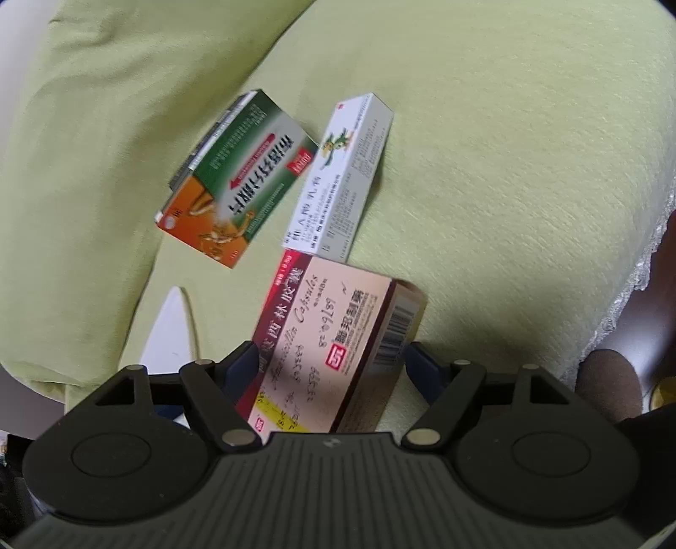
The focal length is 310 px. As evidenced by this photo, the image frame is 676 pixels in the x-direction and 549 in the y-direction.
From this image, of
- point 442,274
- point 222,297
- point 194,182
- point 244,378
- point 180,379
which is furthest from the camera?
point 222,297

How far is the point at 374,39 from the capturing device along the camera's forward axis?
0.251 m

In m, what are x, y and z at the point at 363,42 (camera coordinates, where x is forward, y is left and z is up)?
(0.263, -0.033, 0.238)

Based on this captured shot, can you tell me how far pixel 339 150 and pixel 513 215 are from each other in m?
0.121

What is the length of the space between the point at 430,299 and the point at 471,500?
13.0cm

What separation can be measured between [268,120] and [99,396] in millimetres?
247

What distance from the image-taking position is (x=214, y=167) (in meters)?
0.239

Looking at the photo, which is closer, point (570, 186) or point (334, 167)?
point (570, 186)

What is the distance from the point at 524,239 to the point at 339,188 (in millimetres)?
114

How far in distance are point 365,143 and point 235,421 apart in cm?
18.9

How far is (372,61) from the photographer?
24.4 centimetres

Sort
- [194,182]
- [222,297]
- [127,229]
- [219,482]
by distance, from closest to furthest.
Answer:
1. [219,482]
2. [194,182]
3. [222,297]
4. [127,229]

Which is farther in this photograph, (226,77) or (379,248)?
(226,77)

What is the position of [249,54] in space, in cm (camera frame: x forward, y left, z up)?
(47.6, 15.5, 40.8)

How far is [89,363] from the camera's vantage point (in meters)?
0.616

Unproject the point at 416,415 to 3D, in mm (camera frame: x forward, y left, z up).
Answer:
(137, -40, -69)

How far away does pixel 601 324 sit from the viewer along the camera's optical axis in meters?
0.105

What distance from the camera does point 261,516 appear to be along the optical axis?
3.8 centimetres

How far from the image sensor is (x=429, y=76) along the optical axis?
19.2cm

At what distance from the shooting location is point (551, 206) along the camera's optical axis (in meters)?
0.126

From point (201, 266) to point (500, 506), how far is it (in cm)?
36.9

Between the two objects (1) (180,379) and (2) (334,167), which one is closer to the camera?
(1) (180,379)

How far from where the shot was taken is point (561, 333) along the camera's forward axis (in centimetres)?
11.7
